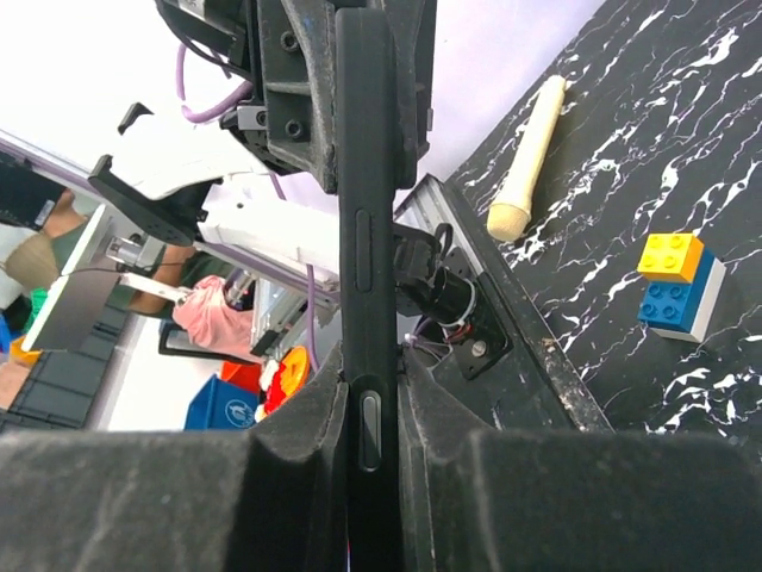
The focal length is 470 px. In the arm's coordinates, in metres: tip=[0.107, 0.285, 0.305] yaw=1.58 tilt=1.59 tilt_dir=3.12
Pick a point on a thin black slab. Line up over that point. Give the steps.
Thin black slab: at (657, 143)
Going straight down, the gripper lands at: (751, 527)
Offset right in the image ~ 0.082 m, after correcting for the viewing angle (in raw pixels, the point is left of the landing spot)
Offset up in the image ~ 0.333 m
Image right, in the arm's axes = (cos(yaw), sin(yaw)) = (cos(1.58), sin(1.58)) = (-0.009, 1.000)
Image up, in the arm's axes = (-sin(yaw), cos(yaw)) = (-1.000, -0.009)
Move = offset right * image right + offset up * image up = 0.082 * (-0.009, 1.000) + 0.333 * (-1.000, -0.009) = (-0.334, 0.079) m
Target = tip + move = (0.107, 0.285) + (-0.334, 0.079) = (-0.227, 0.364) m
Distance to move = sqrt((-0.334)**2 + 0.079**2) = 0.343 m
Lined up before moving (within 0.02 m)? 0.343 >= 0.02, so no
